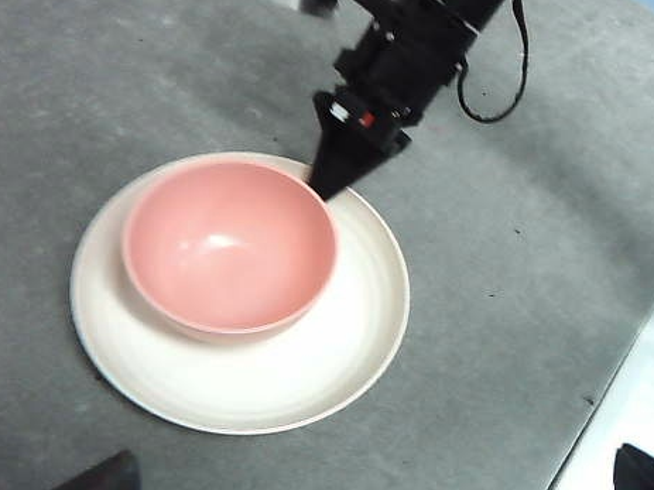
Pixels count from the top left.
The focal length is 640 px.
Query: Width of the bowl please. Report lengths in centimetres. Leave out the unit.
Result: 13.5
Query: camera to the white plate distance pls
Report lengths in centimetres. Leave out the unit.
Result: 40.8
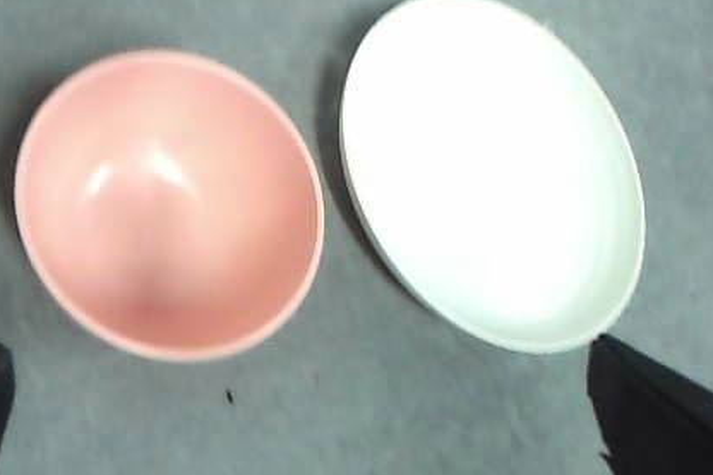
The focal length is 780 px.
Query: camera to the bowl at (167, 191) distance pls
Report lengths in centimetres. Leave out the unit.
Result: 35.0
